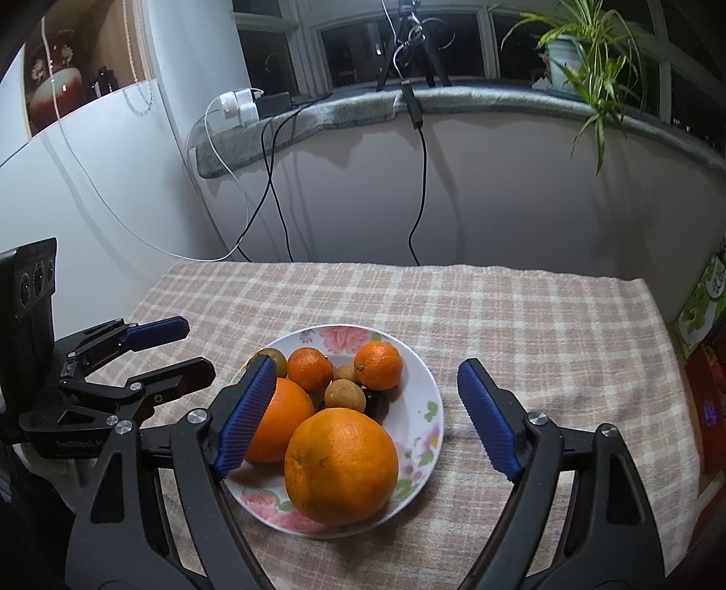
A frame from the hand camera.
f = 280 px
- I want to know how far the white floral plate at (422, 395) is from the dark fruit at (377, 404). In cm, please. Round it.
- Straight line: 4 cm.
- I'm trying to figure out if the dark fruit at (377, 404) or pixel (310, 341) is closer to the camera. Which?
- The dark fruit at (377, 404) is closer.
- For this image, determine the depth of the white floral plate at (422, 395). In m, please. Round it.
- Depth: 0.19 m.
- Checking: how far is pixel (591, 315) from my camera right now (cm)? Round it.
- Somewhere near 23 cm.
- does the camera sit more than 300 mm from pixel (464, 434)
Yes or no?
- no
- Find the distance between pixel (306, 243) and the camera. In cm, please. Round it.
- That's 56 cm.
